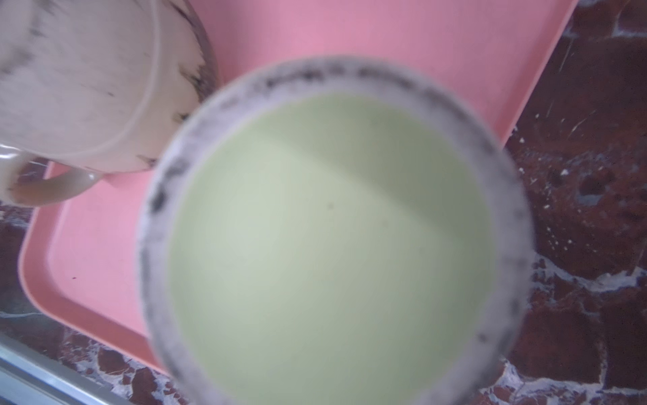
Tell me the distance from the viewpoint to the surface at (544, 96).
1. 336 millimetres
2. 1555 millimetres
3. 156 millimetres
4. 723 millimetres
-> 3. 156 millimetres
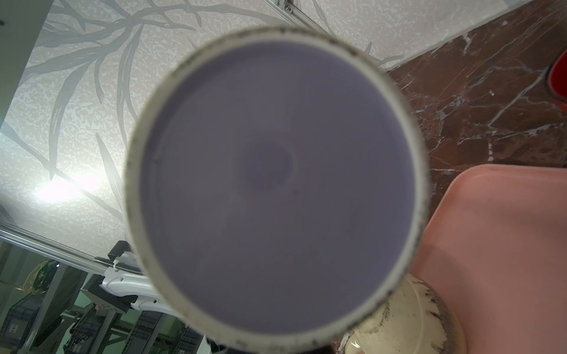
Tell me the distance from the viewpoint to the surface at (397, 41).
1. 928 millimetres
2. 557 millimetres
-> 2. 557 millimetres
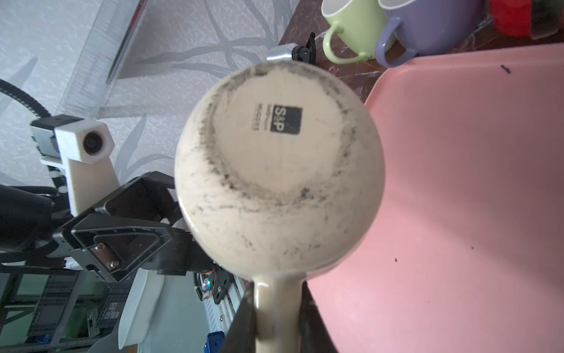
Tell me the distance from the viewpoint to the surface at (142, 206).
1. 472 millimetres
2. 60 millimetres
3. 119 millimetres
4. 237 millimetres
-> 4. 237 millimetres
